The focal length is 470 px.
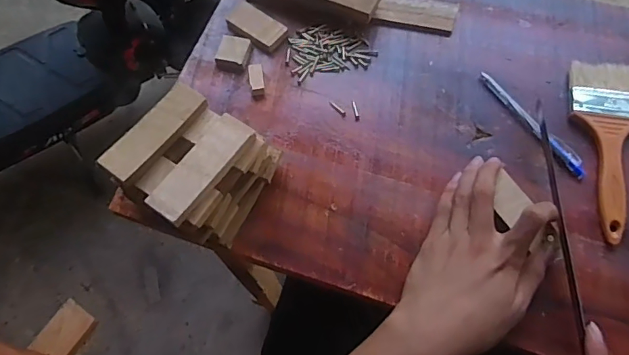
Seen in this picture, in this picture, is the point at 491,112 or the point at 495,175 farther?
the point at 491,112

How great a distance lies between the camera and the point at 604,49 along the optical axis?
508 mm

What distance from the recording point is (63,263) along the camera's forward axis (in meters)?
1.405

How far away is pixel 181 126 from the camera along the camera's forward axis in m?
0.405

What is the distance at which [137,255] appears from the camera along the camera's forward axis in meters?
1.388

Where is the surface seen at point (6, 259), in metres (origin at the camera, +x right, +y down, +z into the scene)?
(-0.933, 0.247, 1.436)

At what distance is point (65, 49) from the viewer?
4.307ft

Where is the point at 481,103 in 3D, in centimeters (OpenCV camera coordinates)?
(17.1, -7.6, 48.5)

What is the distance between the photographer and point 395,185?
17.83 inches

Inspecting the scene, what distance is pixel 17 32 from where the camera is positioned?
1.808 meters

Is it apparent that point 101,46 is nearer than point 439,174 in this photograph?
No

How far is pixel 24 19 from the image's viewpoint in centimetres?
179.9

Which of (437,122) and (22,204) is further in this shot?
(22,204)

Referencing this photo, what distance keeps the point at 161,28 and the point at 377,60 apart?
1.016m

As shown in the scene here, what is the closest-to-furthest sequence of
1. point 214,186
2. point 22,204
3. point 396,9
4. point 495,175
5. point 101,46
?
point 214,186 < point 495,175 < point 396,9 < point 101,46 < point 22,204

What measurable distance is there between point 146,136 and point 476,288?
0.295 m

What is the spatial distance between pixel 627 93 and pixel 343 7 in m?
0.298

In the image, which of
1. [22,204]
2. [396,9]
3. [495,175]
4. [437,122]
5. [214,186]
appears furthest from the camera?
[22,204]

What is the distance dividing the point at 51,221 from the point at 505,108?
4.579 feet

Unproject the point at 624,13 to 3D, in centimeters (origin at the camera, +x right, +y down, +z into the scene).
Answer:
(34.6, -18.3, 52.9)

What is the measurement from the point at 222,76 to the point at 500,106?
294 mm

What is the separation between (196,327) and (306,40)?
40.21 inches

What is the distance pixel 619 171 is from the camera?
17.20 inches
